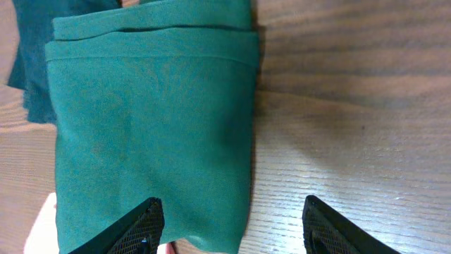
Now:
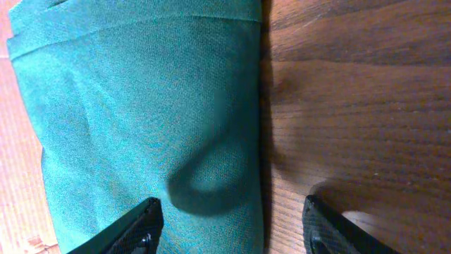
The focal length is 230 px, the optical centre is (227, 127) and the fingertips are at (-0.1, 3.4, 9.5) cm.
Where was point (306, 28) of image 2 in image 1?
[282, 77]
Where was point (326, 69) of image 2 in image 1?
[292, 99]
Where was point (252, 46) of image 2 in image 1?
[252, 83]
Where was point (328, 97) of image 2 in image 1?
[294, 112]
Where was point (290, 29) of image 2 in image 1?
[273, 75]
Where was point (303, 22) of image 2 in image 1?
[280, 73]
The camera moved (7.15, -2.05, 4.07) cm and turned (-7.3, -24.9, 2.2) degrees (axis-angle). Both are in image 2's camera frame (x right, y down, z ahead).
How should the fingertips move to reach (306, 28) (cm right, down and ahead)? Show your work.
Match in image 1: (282, 77)
Lens distortion: small
With the camera's turn undone = (282, 77) rotated by (7.3, 24.9, -2.2) degrees = (411, 23)
Shift in x = 411 − 306 = 105 px
Pixels from centre = 411 − 227 = 184 px
Depth = (focal length × move right − pixels from centre × move ahead) / shift = (230 × 7.15 − 184 × 4.07) / 105 = (1644.5 − 748.88) / 105 = 895.62 / 105 = 8.5 cm
Right of the camera = (x − centre x) × depth / focal length = (306 − 227) × 8.5 / 230 = 2.9 cm
Down from the camera = (y − centre y) × depth / focal length = (28 − 127) × 8.5 / 230 = -3.7 cm
From the fingertips = (right, down, depth) − fingertips = (2.9, -3.7, 8.5) − (-0.1, 3.4, 9.5) = (3.0, -7.1, -1.0) cm
Would closing now pinch that exact spot? no
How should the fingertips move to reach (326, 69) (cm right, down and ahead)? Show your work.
Match in image 1: (292, 99)
Lens distortion: small
With the camera's turn undone = (292, 99) rotated by (7.3, 24.9, -2.2) degrees = (427, 51)
Shift in x = 427 − 326 = 101 px
Pixels from centre = 427 − 227 = 200 px
Depth = (focal length × move right − pixels from centre × move ahead) / shift = (230 × 7.15 − 200 × 4.07) / 101 = (1644.5 − 814) / 101 = 830.5 / 101 = 8.2 cm
Right of the camera = (x − centre x) × depth / focal length = (326 − 227) × 8.2 / 230 = 3.5 cm
Down from the camera = (y − centre y) × depth / focal length = (69 − 127) × 8.2 / 230 = -2.1 cm
From the fingertips = (right, down, depth) − fingertips = (3.5, -2.1, 8.2) − (-0.1, 3.4, 9.5) = (3.6, -5.5, -1.3) cm
Would closing now pinch that exact spot? no
